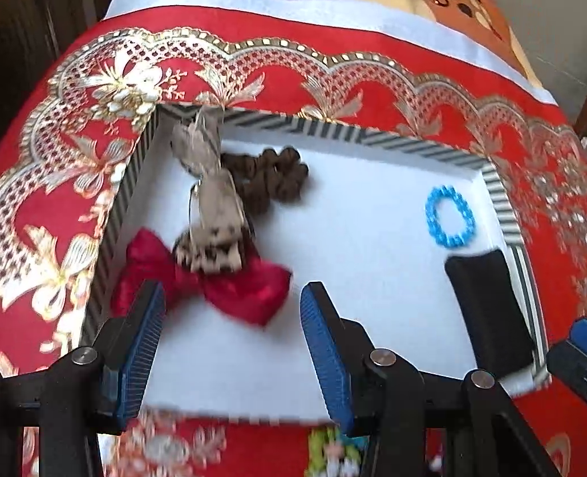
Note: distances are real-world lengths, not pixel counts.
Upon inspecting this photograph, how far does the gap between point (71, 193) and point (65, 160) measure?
1.57 inches

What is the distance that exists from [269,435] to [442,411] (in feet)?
0.497

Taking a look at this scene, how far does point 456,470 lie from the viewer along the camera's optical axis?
60 millimetres

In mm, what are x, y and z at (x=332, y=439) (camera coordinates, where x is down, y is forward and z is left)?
(119, 185, -28)

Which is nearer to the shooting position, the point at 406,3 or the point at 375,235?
the point at 375,235

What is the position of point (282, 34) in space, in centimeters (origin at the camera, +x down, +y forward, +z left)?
(-23.0, 35.3, 0.5)

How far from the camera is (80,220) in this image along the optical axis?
0.763 ft

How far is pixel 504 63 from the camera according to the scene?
42.6 cm

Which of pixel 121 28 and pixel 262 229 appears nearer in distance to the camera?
pixel 262 229

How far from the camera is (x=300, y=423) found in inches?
7.80

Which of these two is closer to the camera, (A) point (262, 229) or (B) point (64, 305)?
(B) point (64, 305)

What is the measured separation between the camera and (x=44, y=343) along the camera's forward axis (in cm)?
18.2

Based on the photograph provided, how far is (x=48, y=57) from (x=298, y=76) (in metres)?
0.463

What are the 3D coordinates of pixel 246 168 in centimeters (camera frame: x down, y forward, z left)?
(-5.4, 26.5, 3.6)

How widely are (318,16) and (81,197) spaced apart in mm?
338

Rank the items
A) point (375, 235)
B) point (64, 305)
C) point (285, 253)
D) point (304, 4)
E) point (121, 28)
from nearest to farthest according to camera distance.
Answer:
point (64, 305) < point (285, 253) < point (375, 235) < point (121, 28) < point (304, 4)

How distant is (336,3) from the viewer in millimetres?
371

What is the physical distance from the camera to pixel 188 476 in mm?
168

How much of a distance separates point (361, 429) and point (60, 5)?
2.322ft

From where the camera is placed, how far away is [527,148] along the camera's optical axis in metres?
0.412

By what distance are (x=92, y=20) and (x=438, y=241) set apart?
2.380ft

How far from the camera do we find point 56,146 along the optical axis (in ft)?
0.851

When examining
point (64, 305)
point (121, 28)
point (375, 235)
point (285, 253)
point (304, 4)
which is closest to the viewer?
point (64, 305)
